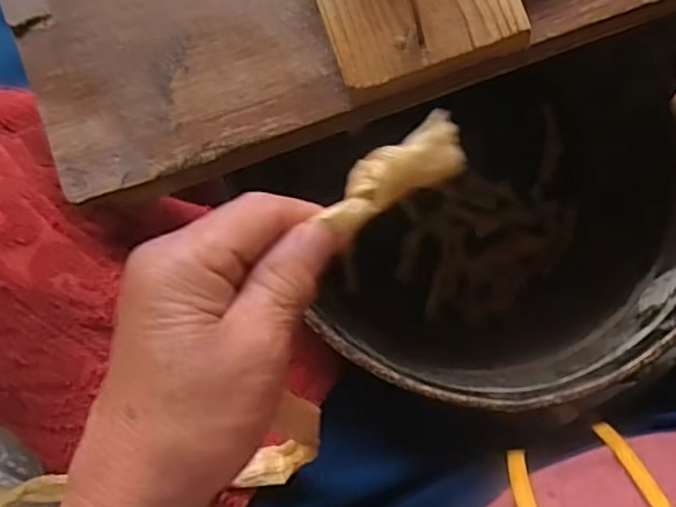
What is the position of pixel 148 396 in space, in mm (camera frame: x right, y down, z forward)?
(-57, 43, 217)

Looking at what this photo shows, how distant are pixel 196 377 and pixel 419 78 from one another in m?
0.180

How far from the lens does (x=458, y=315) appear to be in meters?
0.639

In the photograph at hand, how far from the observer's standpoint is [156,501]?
0.710ft

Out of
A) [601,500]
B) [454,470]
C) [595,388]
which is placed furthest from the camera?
[454,470]

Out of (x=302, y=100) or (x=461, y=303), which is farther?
(x=461, y=303)

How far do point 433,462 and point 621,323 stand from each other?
0.475 ft

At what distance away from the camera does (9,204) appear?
34.2 centimetres

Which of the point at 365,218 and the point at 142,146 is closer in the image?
the point at 365,218

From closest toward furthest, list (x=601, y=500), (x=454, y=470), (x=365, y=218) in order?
(x=365, y=218)
(x=601, y=500)
(x=454, y=470)

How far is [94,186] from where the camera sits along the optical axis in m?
0.337

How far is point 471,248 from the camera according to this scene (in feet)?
2.124

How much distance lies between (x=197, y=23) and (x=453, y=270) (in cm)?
37.5

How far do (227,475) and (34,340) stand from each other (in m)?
0.156

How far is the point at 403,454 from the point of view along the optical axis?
0.385m

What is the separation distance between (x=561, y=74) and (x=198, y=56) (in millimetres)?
427

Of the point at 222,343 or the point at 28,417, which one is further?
the point at 28,417

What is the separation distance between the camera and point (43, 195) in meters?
0.355

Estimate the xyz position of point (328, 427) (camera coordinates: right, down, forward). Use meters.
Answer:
(-0.005, 0.095, 0.380)

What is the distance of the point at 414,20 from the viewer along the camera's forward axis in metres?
0.312

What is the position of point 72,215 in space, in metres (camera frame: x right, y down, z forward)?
(-0.131, -0.019, 0.359)

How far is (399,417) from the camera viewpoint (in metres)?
0.391
